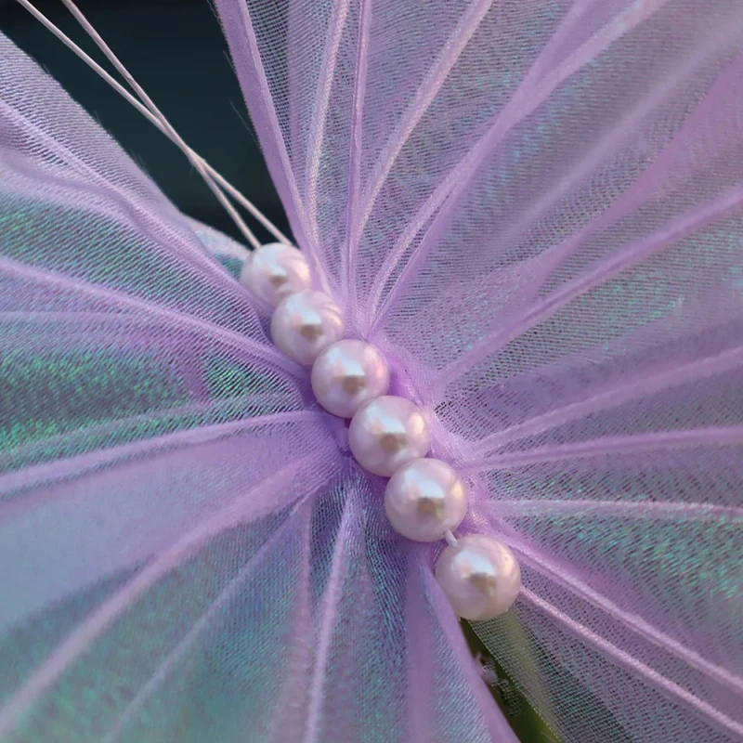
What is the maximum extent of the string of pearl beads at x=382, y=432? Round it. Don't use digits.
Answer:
four centimetres
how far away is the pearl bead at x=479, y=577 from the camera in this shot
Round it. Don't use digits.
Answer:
thirteen centimetres
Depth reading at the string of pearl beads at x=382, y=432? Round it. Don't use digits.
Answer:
thirteen centimetres
